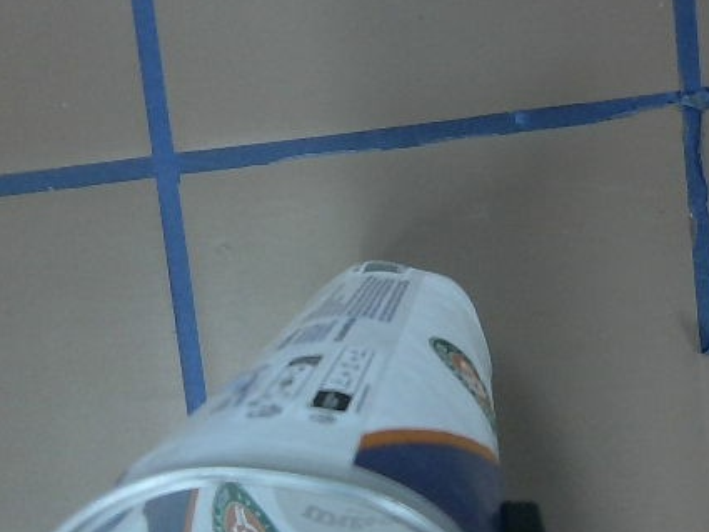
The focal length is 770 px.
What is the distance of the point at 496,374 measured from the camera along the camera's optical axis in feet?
1.183

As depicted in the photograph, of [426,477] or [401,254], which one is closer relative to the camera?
[426,477]

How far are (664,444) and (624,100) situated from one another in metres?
0.163

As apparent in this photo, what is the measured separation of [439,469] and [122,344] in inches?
10.31

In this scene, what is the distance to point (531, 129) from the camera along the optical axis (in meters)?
0.351

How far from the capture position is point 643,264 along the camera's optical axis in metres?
0.349

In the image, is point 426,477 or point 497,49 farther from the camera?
point 497,49

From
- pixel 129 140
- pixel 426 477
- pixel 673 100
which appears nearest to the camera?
pixel 426 477

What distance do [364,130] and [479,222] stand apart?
6.9 centimetres

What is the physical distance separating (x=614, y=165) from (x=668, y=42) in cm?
6.1

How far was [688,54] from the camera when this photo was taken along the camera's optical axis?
1.116 feet

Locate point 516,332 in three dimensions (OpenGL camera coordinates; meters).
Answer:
(0.076, -0.032, -0.358)

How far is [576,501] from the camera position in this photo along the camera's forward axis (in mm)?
360

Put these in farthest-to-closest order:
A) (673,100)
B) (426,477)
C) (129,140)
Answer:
(129,140) → (673,100) → (426,477)

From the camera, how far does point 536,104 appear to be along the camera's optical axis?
35.0 centimetres

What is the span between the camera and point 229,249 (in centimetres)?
37.3

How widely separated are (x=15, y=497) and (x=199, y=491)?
250 mm

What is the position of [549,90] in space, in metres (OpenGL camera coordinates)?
(0.090, 0.081, -0.349)

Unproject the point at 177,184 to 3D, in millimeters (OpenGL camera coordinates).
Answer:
(-82, 38, -373)

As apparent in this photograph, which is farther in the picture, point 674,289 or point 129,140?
point 129,140

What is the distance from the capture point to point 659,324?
35.0 cm

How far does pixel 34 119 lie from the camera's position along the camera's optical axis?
380 millimetres

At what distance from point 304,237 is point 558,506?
176 millimetres
